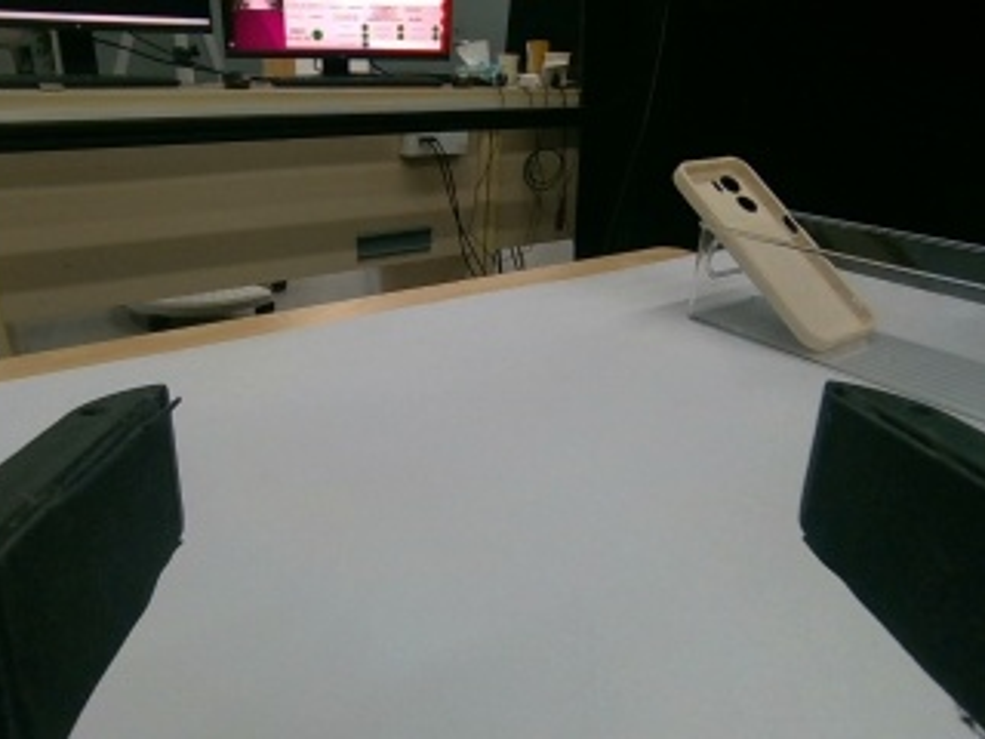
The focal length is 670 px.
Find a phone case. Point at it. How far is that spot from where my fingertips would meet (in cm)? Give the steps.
Where the fingertips would meet: pixel (473, 413), depth ≈ 11.4 cm
Phone case: pixel (820, 309), depth ≈ 44.1 cm
Forward = object depth - fingertip depth = 44.1 - 11.4 = 32.7 cm
Right of the fingertips ≈ 25.9 cm
Down from the fingertips ≈ -4.7 cm
Total distance = √(forward² + right² + down²) = √(32.7² + 25.9² + (-4.7)²) = 42.0 cm
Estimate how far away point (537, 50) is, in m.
1.77
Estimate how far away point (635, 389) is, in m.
0.39
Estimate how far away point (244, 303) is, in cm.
212.9
